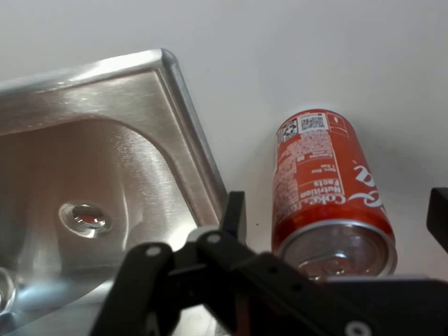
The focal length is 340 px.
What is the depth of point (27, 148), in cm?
32.9
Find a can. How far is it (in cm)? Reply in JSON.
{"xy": [330, 193], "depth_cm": 14.5}
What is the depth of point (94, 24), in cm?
20.1
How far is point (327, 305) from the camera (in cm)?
7.7
